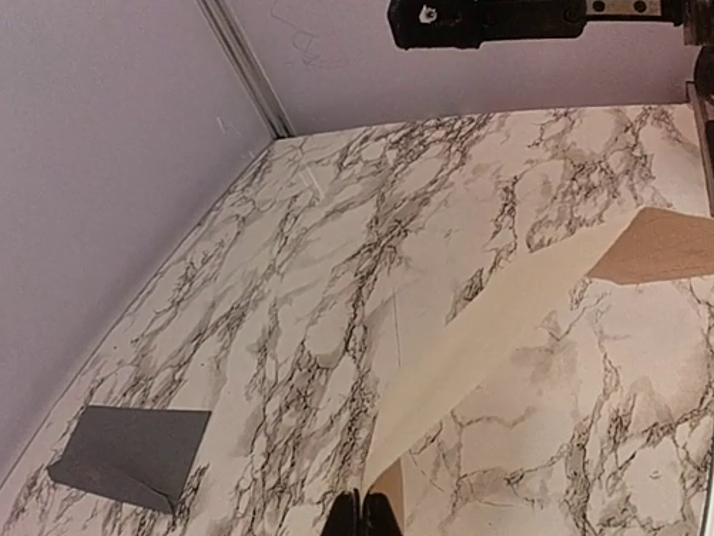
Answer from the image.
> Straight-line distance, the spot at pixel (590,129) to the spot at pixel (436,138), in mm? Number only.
211
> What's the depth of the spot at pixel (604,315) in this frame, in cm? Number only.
34.2
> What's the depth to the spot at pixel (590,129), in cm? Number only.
52.0
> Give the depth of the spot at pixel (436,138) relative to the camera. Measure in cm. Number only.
63.9
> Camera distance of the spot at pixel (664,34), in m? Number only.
0.480
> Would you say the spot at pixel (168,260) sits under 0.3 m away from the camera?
No
